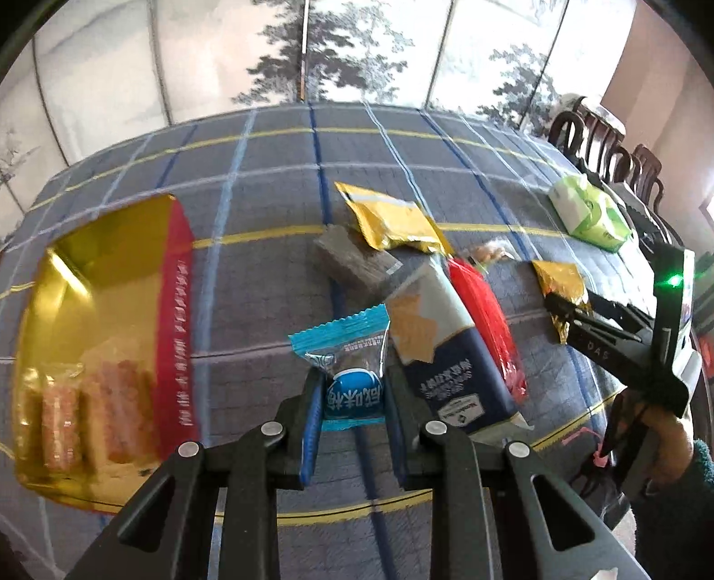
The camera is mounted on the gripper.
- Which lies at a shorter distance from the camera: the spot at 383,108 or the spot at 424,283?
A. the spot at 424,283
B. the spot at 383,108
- A
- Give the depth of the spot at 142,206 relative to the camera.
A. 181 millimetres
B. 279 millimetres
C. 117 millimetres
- A
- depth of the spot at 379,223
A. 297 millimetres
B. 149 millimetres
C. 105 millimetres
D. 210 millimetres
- D
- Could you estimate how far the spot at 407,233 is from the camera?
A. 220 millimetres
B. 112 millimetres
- A
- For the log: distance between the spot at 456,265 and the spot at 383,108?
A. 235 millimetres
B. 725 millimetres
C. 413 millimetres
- C
